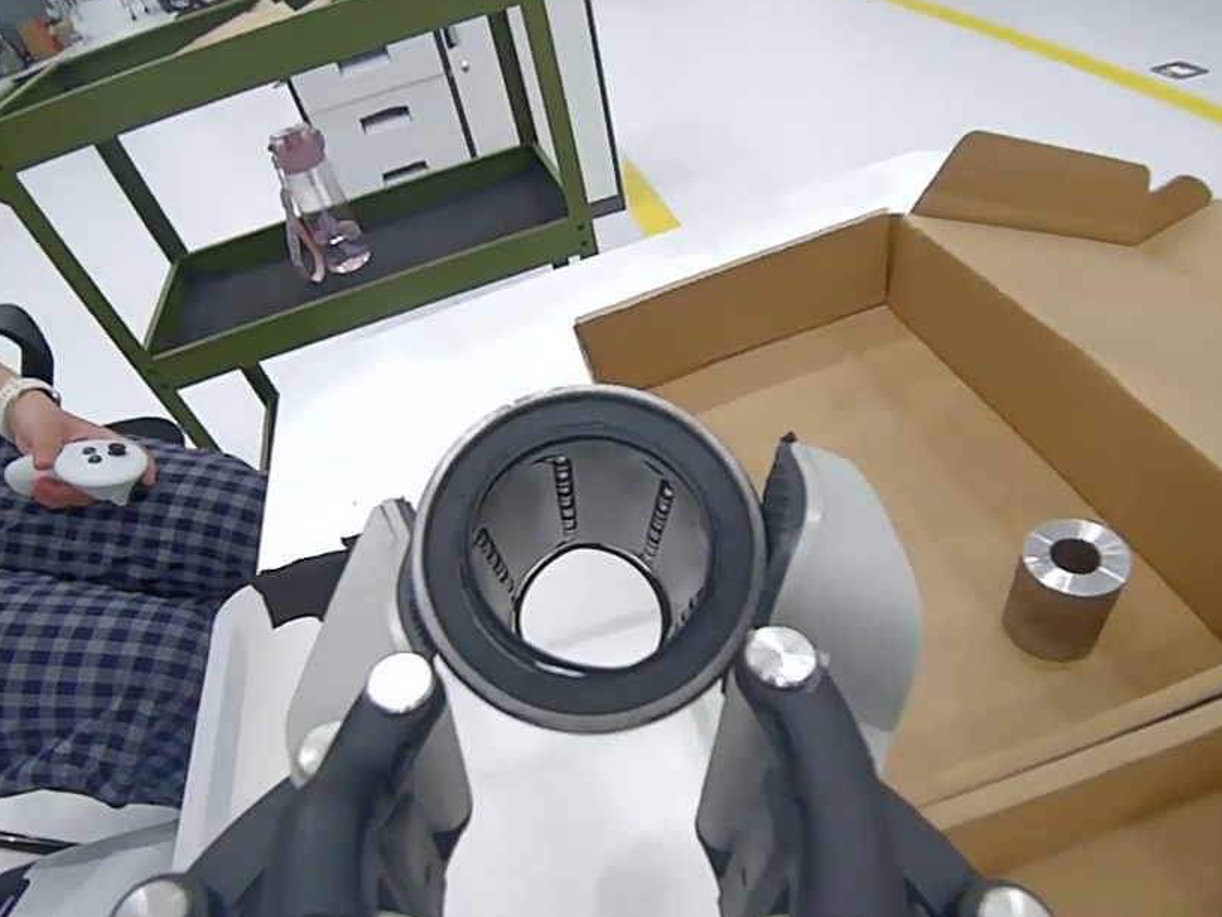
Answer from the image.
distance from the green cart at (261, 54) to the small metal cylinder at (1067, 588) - 36.0 inches
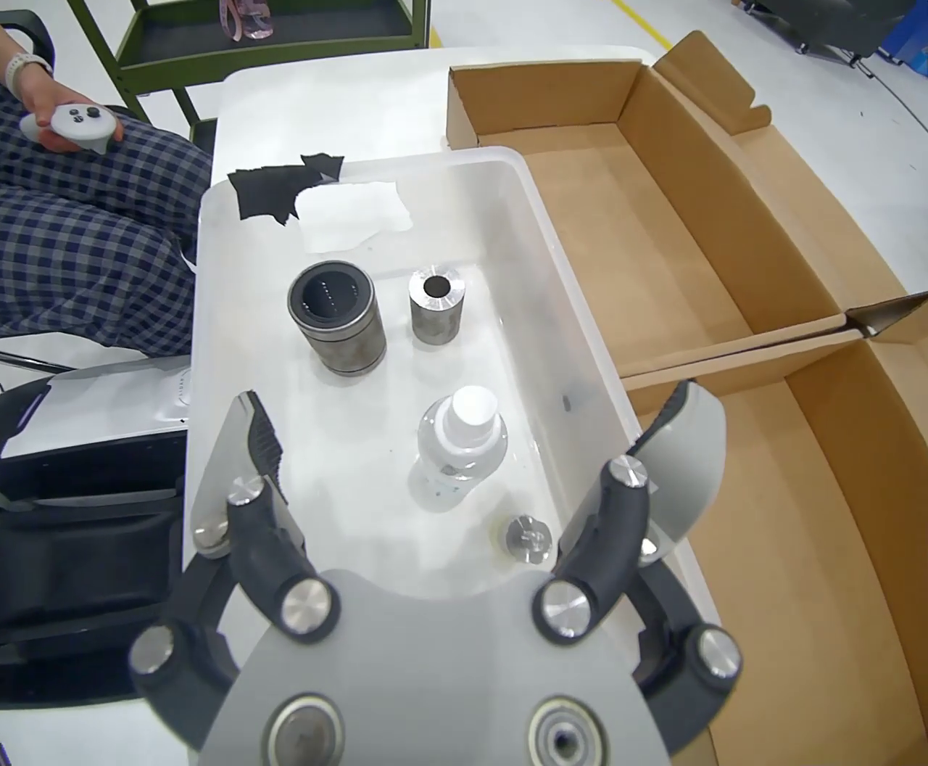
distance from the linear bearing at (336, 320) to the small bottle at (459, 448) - 4.5 inches
